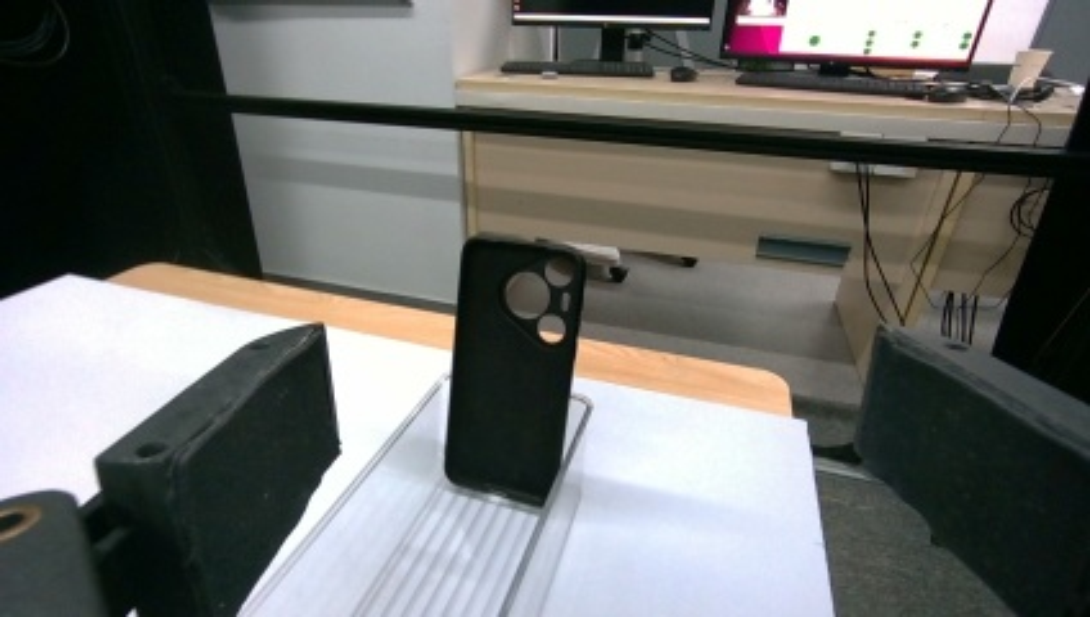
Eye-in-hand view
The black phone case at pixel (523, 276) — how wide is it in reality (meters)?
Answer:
Around 0.076 m.
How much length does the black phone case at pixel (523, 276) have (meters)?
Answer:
Around 0.165 m.
